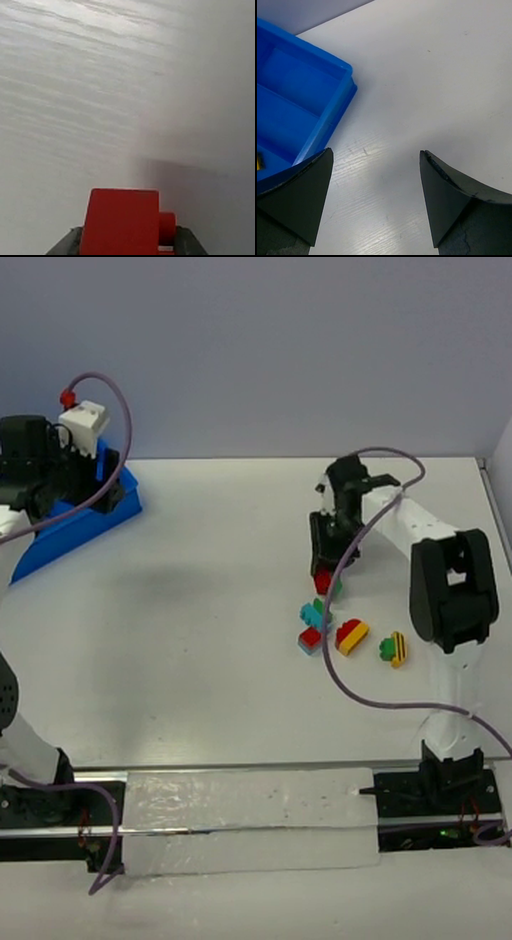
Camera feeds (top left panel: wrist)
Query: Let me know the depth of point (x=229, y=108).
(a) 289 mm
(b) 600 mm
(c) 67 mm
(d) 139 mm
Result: (d)
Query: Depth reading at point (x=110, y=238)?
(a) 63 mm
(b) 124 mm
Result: (b)
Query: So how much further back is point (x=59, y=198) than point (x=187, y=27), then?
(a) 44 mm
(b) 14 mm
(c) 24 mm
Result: (a)
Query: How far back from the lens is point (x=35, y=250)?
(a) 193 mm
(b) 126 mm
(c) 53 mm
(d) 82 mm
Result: (a)
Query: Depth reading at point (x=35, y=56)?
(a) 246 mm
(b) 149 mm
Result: (b)
